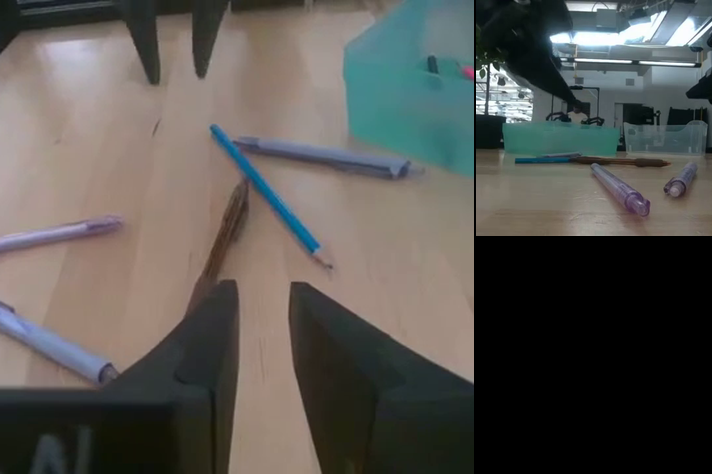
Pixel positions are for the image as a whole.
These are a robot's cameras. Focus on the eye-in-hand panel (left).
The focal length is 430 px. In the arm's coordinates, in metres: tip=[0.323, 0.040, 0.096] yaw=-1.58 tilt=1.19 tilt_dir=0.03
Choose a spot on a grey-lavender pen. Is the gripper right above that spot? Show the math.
Grey-lavender pen: pixel (322, 155)
Spot straight below the gripper: (280, 464)
Offset right in the picture ≈ 0.051 m
Offset up in the picture ≈ 0.205 m
Picture right, in the arm's axes = (cos(yaw), sin(yaw)) = (cos(-1.58), sin(-1.58)) = (-0.009, -1.000)
Picture up, in the arm's axes = (-sin(yaw), cos(yaw)) = (1.000, -0.009)
Move = offset right · picture right + offset up · picture up = 0.051 · (-0.009, -1.000) + 0.205 · (1.000, -0.009) = (0.205, -0.053) m
New position = tip + move = (0.323, 0.040) + (0.205, -0.053) = (0.528, -0.013) m
Distance to move = √(0.205² + (-0.053)²) = 0.212 m
Lined up (within 0.02 m)? 0.212 ≥ 0.02, so no
